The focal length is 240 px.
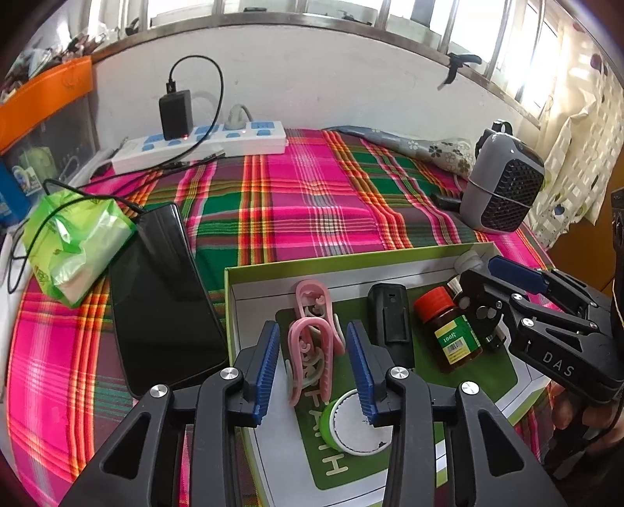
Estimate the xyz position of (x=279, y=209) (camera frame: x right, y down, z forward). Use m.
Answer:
(-0.028, -0.051, 0.212)

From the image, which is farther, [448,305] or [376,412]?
[448,305]

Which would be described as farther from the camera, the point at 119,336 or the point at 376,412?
the point at 119,336

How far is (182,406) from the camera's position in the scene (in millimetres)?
63

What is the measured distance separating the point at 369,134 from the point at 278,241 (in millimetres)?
295

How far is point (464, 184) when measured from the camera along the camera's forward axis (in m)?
0.335

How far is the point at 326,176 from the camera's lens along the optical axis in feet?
0.898

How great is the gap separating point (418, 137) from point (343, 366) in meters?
0.477

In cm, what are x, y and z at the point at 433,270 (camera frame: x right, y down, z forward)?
(10.4, 0.4, 18.7)

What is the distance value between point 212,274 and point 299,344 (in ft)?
0.285

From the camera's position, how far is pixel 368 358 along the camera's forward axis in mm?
87

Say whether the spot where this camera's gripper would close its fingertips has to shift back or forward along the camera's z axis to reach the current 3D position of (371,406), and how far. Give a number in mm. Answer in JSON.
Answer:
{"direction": "back", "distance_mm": 62}

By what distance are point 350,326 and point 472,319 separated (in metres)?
0.106

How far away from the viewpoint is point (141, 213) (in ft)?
0.597

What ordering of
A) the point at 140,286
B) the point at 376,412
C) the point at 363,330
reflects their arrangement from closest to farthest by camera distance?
the point at 376,412
the point at 363,330
the point at 140,286

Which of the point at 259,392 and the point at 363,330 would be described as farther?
the point at 363,330

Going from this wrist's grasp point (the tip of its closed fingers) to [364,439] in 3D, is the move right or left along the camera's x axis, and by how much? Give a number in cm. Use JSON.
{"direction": "right", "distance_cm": 2.4}

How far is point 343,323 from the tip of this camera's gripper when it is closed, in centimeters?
3.3

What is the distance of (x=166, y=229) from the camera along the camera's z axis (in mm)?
176

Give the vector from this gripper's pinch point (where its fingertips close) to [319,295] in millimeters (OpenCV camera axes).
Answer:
(5, -16, 20)

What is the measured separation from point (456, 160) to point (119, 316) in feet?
1.592

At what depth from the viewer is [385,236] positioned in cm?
21.8

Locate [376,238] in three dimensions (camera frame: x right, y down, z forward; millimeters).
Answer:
(60, -25, 215)

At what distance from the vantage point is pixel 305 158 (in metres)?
0.299

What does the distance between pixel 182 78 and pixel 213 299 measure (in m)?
0.391

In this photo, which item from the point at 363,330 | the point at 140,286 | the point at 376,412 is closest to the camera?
the point at 376,412

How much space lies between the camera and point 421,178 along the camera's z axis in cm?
32.3
